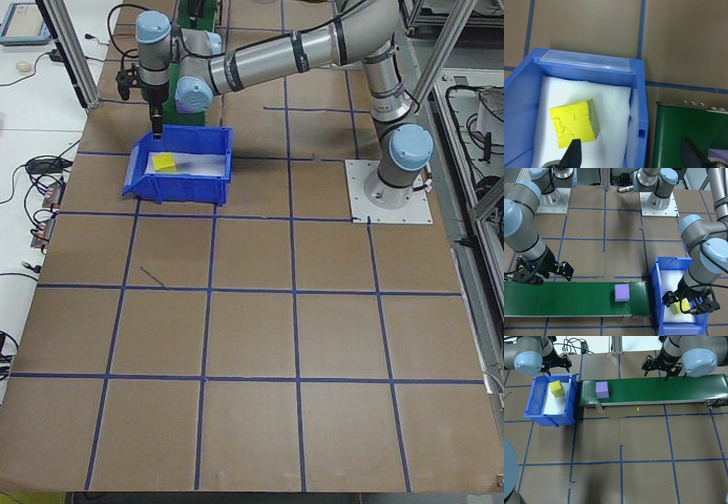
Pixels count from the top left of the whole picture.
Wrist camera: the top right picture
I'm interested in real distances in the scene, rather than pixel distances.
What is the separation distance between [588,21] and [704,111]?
28.5 cm

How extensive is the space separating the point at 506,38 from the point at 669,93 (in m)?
0.367

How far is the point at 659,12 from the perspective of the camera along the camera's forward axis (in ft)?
1.127

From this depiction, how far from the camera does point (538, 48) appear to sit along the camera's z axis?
299mm

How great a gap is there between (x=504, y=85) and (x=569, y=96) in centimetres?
10.6

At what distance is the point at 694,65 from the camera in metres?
0.340

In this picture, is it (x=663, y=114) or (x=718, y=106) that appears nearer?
(x=663, y=114)

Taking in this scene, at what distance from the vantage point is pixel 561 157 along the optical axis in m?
0.298

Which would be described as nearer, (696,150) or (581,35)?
(696,150)

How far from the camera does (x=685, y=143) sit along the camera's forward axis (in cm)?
13.0

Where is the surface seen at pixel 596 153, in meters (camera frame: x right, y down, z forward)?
(-0.039, 0.128, 0.298)

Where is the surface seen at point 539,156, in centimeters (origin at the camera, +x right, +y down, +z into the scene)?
(-14.4, 13.4, 29.8)

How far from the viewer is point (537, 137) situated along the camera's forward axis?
0.985ft

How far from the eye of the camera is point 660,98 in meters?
0.336

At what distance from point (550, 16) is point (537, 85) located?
15.8cm

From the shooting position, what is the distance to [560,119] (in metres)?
0.251

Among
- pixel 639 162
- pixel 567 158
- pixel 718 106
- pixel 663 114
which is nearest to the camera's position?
pixel 567 158
